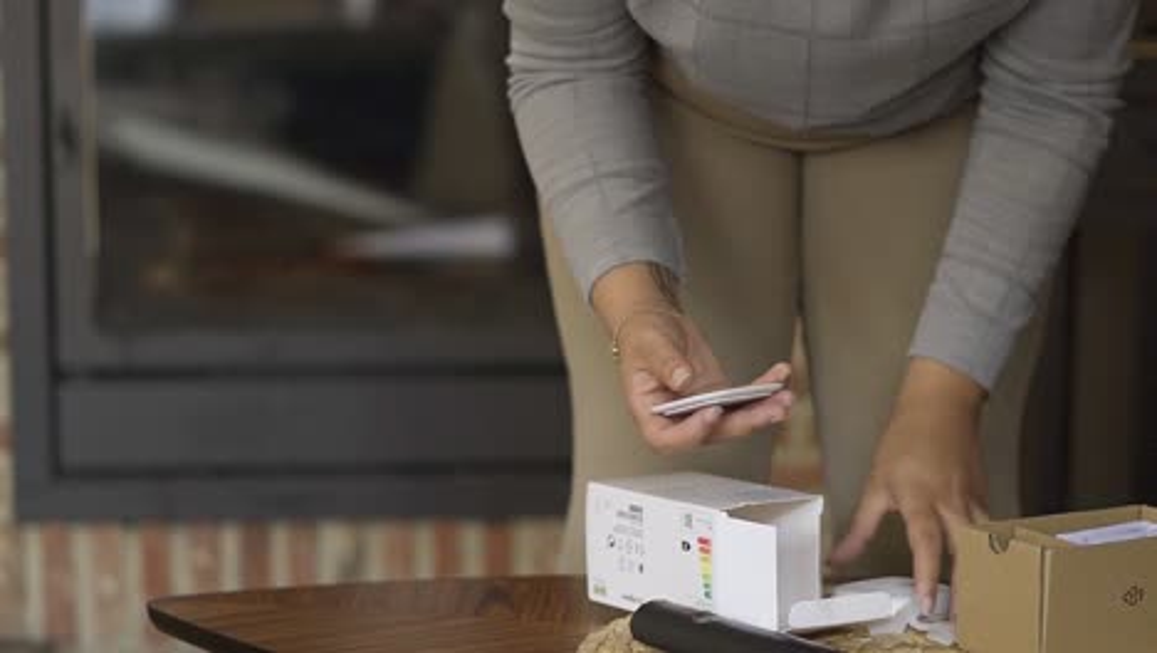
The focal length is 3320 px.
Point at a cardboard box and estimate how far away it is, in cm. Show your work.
Pixel: (703, 545)
Edges: (587, 533), (819, 557)
Size in the image = √((819 − 587)² + (557 − 533)²) = 233 px
Real size ≈ 15.5 cm
Depth = focal length × real size / size in the image = 3320 × 15.5 / 233 = 220.9 cm
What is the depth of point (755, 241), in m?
2.587
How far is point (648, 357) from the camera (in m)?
2.309
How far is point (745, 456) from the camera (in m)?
2.592
